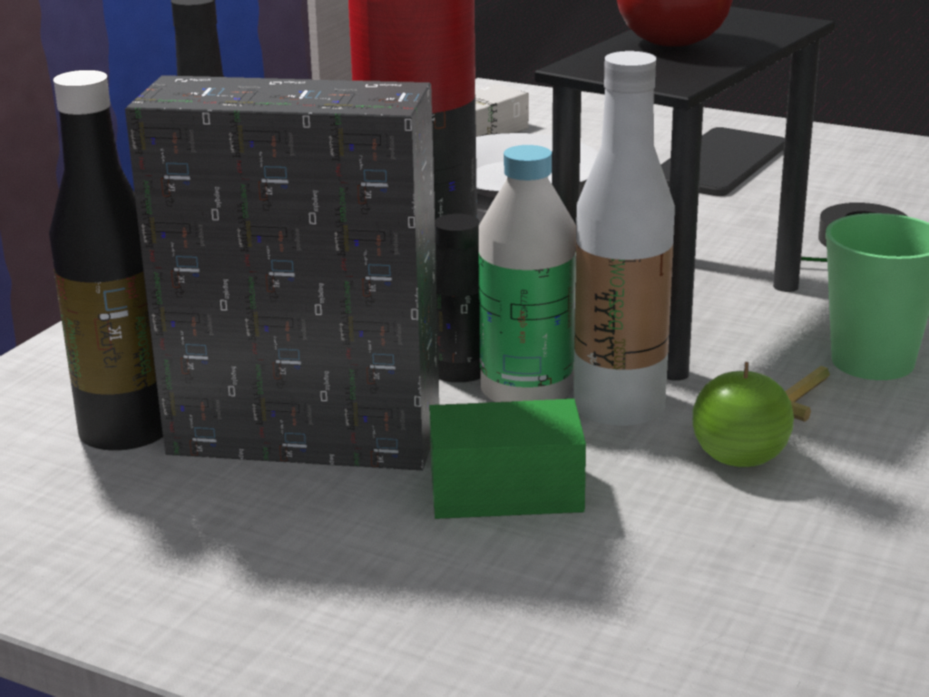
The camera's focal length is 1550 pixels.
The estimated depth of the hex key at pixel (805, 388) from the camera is 1016 millimeters.
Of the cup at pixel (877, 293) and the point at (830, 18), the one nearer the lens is the cup at pixel (877, 293).
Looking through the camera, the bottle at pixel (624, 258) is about 937 millimeters away.
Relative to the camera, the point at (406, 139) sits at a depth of 848 millimeters.
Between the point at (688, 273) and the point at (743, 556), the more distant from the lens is the point at (688, 273).
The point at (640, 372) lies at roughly 973 millimeters from the camera.
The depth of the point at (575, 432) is 888 millimeters.
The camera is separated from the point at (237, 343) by 920 millimeters.
